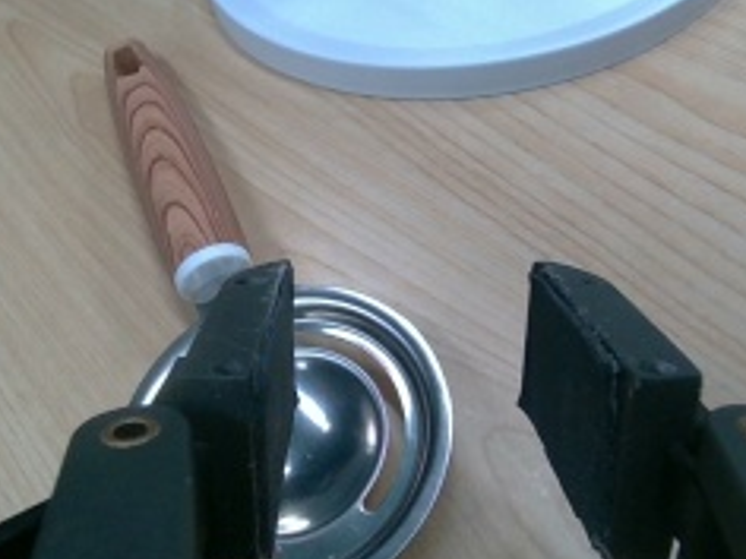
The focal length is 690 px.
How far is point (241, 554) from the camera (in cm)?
7.5
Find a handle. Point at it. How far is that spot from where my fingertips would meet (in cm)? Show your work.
Where the fingertips would meet: pixel (425, 336), depth ≈ 11.2 cm
Handle: pixel (184, 197), depth ≈ 17.9 cm
Ahead = object depth - fingertip depth = 17.9 - 11.2 = 6.7 cm
Right of the fingertips ≈ -5.7 cm
Down from the fingertips ≈ -3.2 cm
Distance = √(ahead² + right² + down²) = √(6.7² + (-5.7)² + (-3.2)²) = 9.4 cm
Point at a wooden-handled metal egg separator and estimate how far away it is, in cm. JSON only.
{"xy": [371, 443], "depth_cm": 14.7}
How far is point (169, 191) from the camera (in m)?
0.18
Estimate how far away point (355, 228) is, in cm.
18.9
